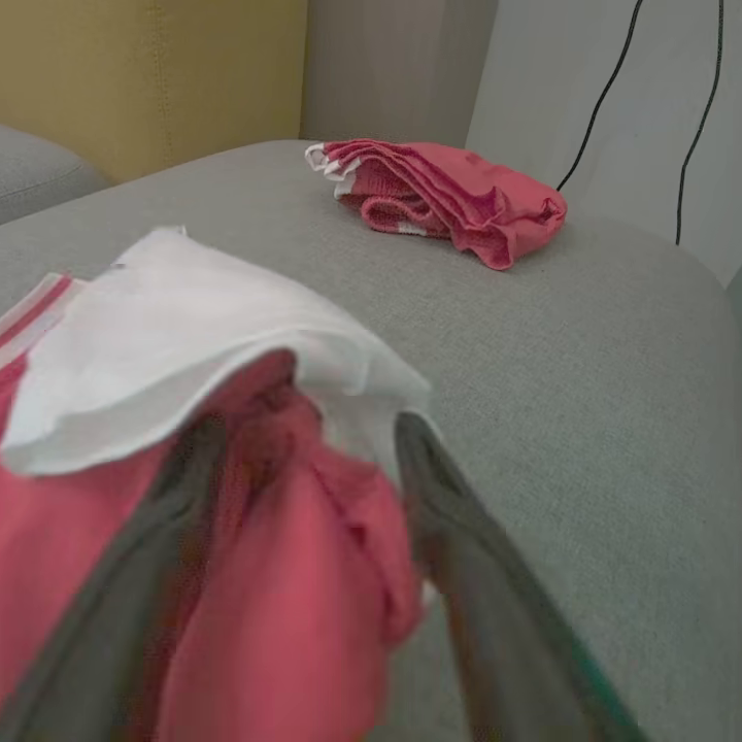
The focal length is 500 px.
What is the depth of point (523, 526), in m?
0.187
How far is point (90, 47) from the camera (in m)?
0.544
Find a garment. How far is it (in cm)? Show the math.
Position in the image: (425, 189)
Edge pixels: (419, 234), (448, 147)
Apparent size = sqrt((448 - 419)^2 + (234 - 147)^2) = 92 px
Actual size: about 5.9 cm
Depth = focal length * actual size / apparent size = 500 * 5.9 / 92 = 32.1 cm
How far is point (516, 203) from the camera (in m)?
0.360
